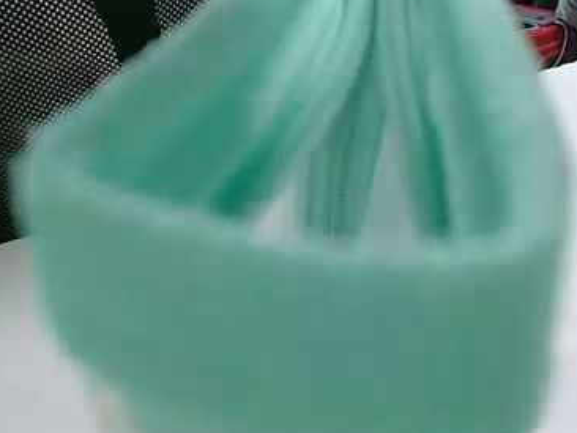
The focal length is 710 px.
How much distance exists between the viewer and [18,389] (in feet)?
1.128

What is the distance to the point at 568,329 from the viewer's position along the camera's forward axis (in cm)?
34.0

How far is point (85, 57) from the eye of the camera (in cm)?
61.0

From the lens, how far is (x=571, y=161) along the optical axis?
47.5 cm

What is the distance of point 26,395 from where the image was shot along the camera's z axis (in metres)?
0.340
